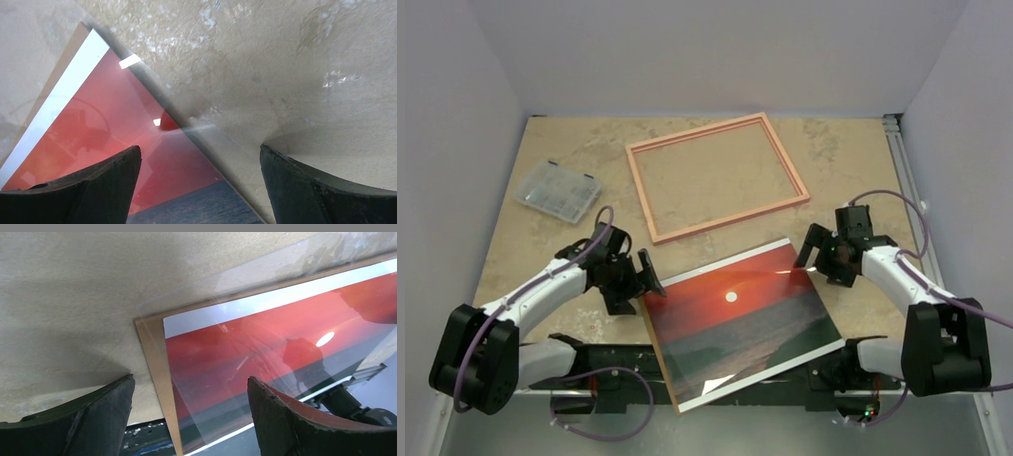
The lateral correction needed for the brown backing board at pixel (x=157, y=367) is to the left.
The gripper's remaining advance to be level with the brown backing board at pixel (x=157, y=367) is 0.6 cm.
